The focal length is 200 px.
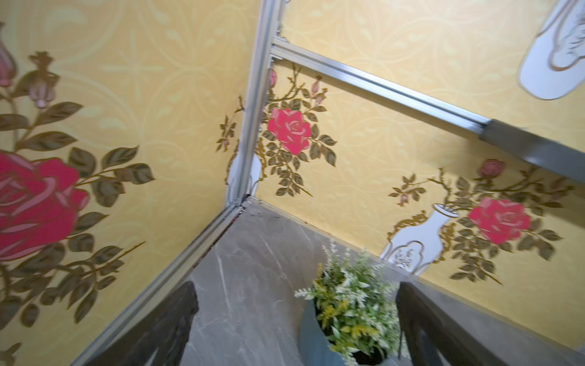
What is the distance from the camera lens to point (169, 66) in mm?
283

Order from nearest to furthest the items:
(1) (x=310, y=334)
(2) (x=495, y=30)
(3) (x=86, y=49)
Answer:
(3) (x=86, y=49) < (1) (x=310, y=334) < (2) (x=495, y=30)

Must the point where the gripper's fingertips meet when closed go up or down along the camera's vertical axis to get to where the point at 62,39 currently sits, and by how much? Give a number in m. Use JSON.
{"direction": "up", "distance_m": 0.163}

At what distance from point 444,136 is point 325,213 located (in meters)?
0.341

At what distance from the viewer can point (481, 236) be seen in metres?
0.512

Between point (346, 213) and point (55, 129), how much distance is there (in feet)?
1.862

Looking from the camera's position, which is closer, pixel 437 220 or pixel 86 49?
pixel 86 49

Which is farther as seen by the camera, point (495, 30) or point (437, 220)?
point (437, 220)

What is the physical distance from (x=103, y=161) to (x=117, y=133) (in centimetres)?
3.6

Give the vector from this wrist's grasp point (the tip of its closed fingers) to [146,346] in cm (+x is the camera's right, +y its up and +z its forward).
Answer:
(-4.7, 0.0, -3.0)

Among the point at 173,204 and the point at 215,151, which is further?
the point at 215,151

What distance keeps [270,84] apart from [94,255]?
45.0cm

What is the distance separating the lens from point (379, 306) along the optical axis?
25.5 cm

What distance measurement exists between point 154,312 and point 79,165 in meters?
0.250

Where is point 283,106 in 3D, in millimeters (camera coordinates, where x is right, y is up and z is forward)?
(-27, 172, 528)

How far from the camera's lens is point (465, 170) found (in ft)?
1.527

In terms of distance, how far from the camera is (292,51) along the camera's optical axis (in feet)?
1.470

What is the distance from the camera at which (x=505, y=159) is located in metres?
0.438

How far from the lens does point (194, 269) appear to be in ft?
1.366

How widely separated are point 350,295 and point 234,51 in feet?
1.418

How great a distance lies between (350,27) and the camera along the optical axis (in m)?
0.422

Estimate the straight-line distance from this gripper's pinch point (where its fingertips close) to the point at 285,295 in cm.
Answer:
37.1

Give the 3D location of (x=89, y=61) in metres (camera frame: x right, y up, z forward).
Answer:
(-0.202, 0.107, 0.201)

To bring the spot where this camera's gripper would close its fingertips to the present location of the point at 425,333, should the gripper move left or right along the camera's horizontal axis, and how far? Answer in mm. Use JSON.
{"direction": "right", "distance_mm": 50}

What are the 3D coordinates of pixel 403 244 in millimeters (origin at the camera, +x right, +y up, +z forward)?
(309, -178, 577)

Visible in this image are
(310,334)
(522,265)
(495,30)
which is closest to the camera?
(310,334)

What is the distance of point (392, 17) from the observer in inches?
15.65
